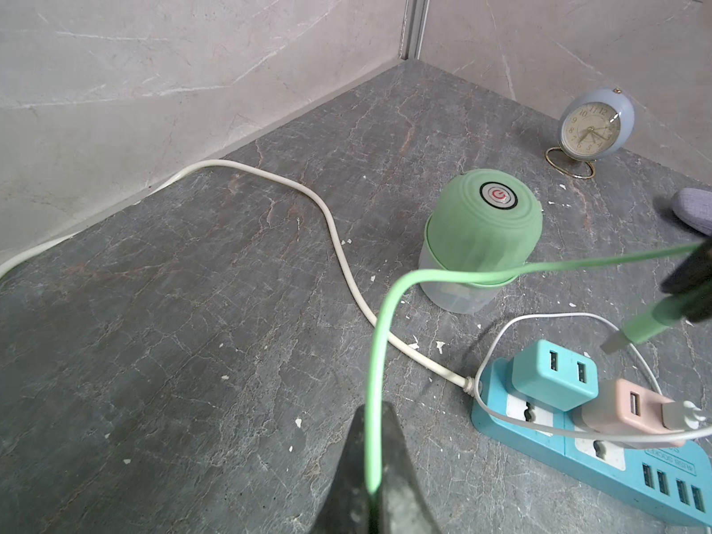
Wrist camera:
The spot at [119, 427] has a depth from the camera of 23 centimetres.
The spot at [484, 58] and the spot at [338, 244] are 55 centimetres apart.
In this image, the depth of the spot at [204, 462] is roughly 22 centimetres.
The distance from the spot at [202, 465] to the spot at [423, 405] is 16 centimetres.
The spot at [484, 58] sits 59 centimetres from the camera.
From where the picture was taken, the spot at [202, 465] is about 22 centimetres away.
